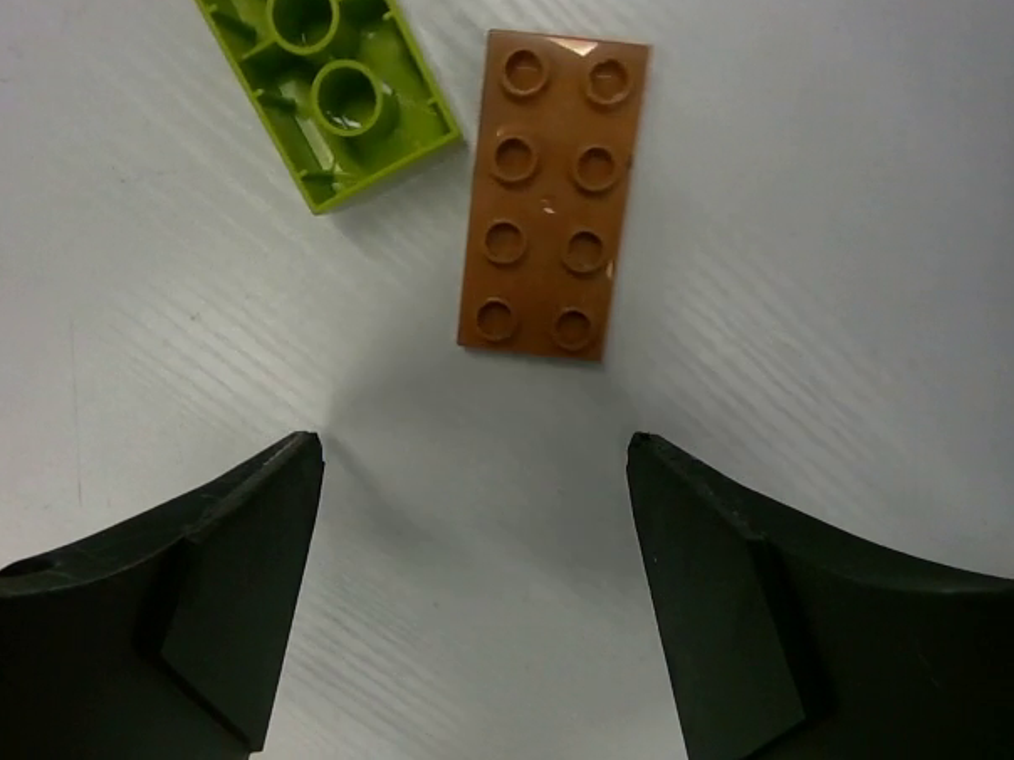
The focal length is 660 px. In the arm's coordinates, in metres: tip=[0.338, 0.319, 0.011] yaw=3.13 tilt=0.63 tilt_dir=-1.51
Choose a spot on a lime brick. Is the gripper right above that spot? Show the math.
Lime brick: at (318, 64)
Spot straight below the gripper: (472, 438)
Error right in the image ≈ -0.031 m
Error up in the image ≈ 0.081 m
Image right, in the arm's axes = (cos(yaw), sin(yaw)) = (cos(3.13), sin(3.13)) = (-1.000, 0.012)
Image up, in the arm's axes = (-sin(yaw), cos(yaw)) = (-0.012, -1.000)
Move = error right × image right + error up × image up = -0.031 × (-1.000, 0.012) + 0.081 × (-0.012, -1.000) = (0.030, -0.081) m
Target = tip + move = (0.338, 0.319) + (0.030, -0.081) = (0.368, 0.238) m
Distance to move = √(0.030² + (-0.081)²) = 0.086 m
Lined up (within 0.02 m)? 0.086 ≥ 0.02, so no
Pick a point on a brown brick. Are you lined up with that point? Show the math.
Brown brick: at (551, 192)
Spot straight below the gripper: (472, 438)
Error right in the image ≈ 0.016 m
Error up in the image ≈ 0.055 m
Image right, in the arm's axes = (cos(yaw), sin(yaw)) = (cos(3.13), sin(3.13)) = (-1.000, 0.012)
Image up, in the arm's axes = (-sin(yaw), cos(yaw)) = (-0.012, -1.000)
Move = error right × image right + error up × image up = 0.016 × (-1.000, 0.012) + 0.055 × (-0.012, -1.000) = (-0.017, -0.055) m
Target = tip + move = (0.338, 0.319) + (-0.017, -0.055) = (0.321, 0.264) m
Distance to move = √((-0.017)² + (-0.055)²) = 0.058 m
Lined up (within 0.02 m)? 0.058 ≥ 0.02, so no
